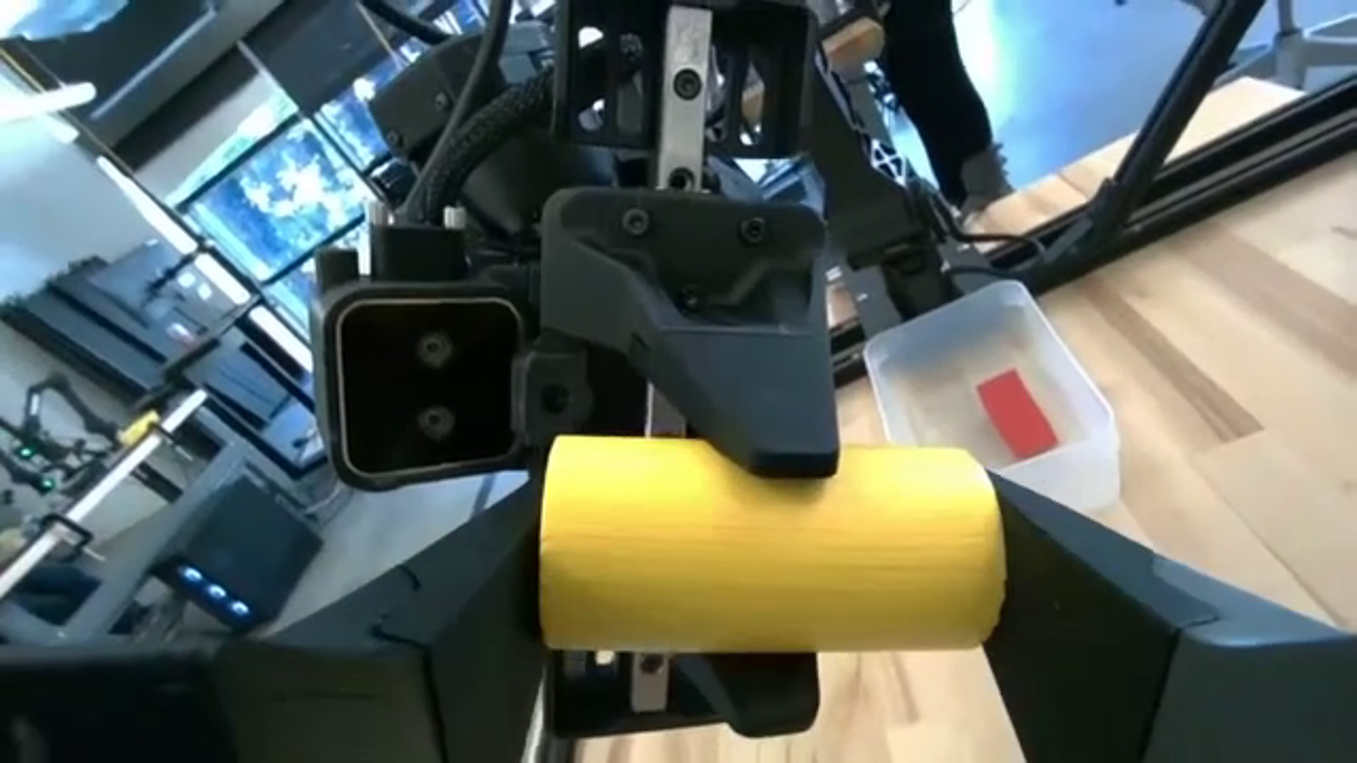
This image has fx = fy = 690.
1. Someone faces the lens and wants the yellow cylinder @ (x=709, y=560). Starting from the red block @ (x=1025, y=427), which way should they reach, their left or right?
Right.
2. In which direction, rightward or leftward from the camera, would a sideways sweep of the yellow cylinder @ (x=709, y=560) bring it into contact with the red block @ (x=1025, y=427)?
Rightward.
